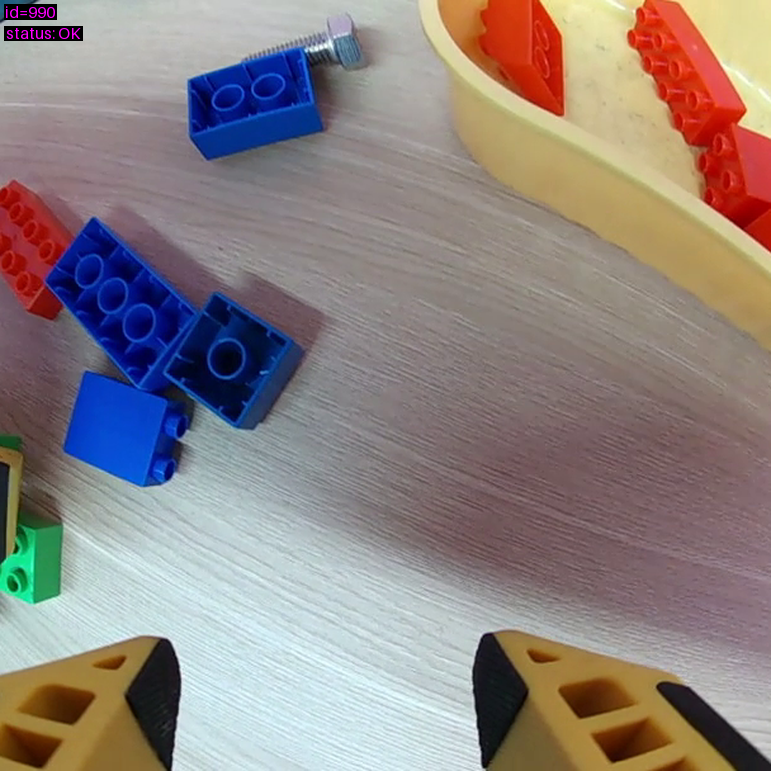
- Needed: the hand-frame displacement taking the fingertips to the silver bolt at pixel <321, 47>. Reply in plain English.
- 0.0 inches left, 5.0 inches up and 6.3 inches forward in the hand's frame.
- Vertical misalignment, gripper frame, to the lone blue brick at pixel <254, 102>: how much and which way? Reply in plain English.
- Go 4.0 inches up.
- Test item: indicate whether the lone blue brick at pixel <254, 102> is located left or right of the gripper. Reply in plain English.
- Left, I think.
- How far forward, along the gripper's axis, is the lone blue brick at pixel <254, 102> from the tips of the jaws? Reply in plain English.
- Approximately 5.9 inches.
